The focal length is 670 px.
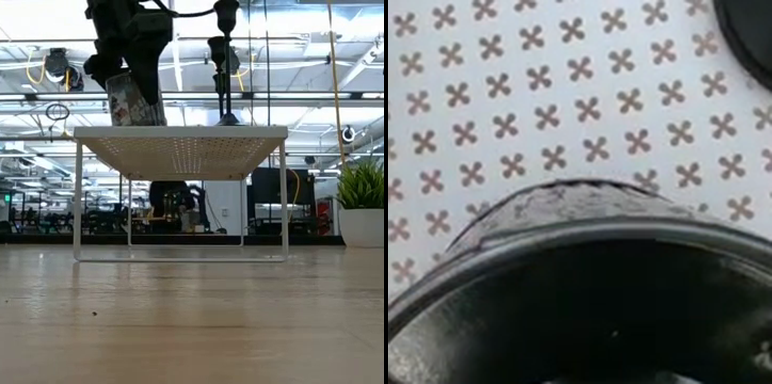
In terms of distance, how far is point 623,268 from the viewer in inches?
2.87

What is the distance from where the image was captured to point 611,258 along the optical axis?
0.238 feet

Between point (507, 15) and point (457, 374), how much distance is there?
0.450 feet

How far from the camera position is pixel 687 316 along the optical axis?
0.244 ft

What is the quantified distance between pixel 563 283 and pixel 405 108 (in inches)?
5.05

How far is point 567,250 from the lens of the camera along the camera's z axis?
7.2 centimetres

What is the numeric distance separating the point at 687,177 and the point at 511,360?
0.380 feet

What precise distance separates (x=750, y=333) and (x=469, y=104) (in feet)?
0.42

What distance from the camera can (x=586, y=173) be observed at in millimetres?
183

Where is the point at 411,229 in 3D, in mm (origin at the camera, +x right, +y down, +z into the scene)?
(-46, 10, 181)

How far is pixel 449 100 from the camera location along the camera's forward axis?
0.19 meters

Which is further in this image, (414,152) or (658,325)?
(414,152)

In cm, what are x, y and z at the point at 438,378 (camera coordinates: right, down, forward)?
(-1.6, 2.1, 7.3)

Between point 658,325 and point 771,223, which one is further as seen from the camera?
point 771,223

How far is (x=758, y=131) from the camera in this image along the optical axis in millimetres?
184

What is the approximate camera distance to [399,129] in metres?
0.19

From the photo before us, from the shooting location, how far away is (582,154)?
18.4 cm

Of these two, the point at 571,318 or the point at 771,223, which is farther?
the point at 771,223

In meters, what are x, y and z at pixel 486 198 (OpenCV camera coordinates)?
(-0.026, 0.002, 0.182)

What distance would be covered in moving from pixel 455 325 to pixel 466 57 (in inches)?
5.11

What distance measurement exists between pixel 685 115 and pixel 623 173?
0.074 ft
